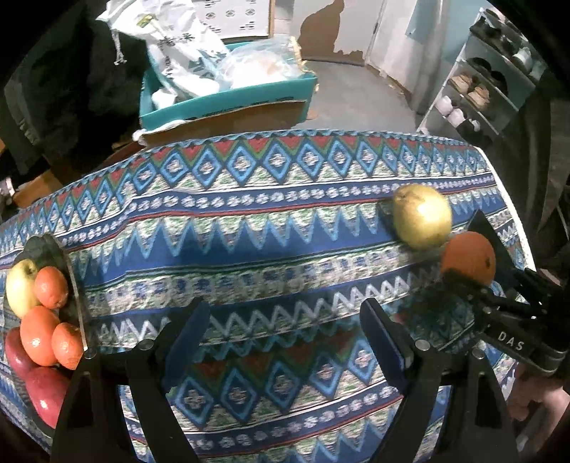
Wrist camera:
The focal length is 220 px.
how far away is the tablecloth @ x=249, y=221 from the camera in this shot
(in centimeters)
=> I'd say 19.8 cm.
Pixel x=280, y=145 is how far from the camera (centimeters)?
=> Estimated at 22.2 cm.
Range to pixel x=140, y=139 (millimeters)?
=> The camera is 319 mm from pixel x=140, y=139.
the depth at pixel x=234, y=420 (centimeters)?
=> Depth: 12.1 cm.
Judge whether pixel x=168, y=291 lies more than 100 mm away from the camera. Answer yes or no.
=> Yes
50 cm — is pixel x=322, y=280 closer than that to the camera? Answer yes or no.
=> Yes
